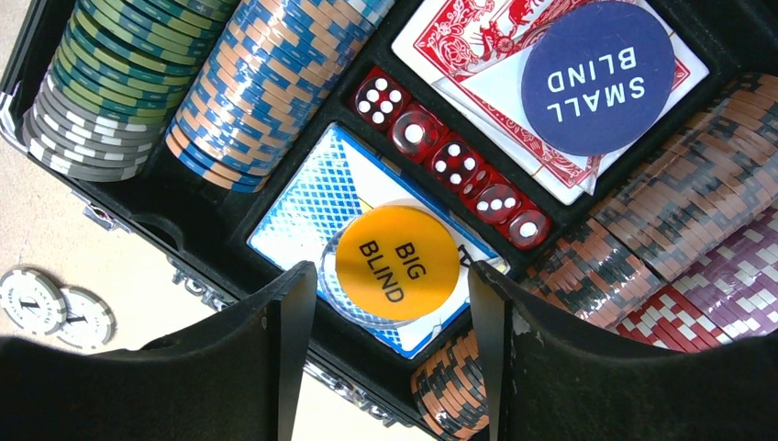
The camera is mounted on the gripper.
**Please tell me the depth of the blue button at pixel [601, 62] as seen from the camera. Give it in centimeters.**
12.7 cm.

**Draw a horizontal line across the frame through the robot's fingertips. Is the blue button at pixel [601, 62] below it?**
No.

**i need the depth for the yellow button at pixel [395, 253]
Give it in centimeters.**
15.3 cm.

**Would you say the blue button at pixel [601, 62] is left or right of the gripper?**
Right.

